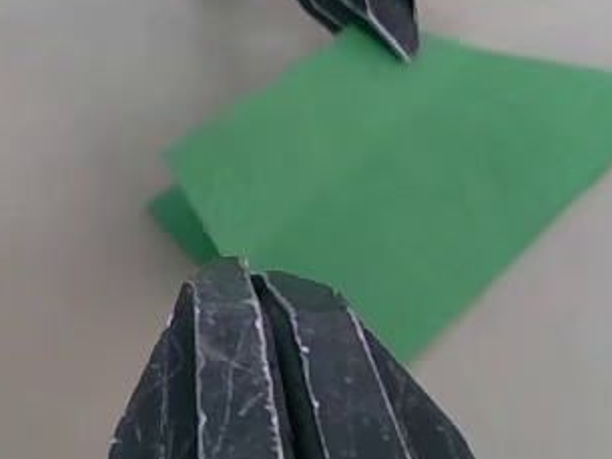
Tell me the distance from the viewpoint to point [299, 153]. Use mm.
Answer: Approximately 192 mm.
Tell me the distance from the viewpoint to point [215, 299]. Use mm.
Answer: Approximately 79 mm.
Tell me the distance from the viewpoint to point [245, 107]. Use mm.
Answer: Approximately 198 mm.
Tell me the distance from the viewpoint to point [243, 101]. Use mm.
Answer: Approximately 199 mm.
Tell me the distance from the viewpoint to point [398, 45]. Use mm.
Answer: Approximately 212 mm.
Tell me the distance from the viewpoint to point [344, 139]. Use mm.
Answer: Approximately 198 mm.
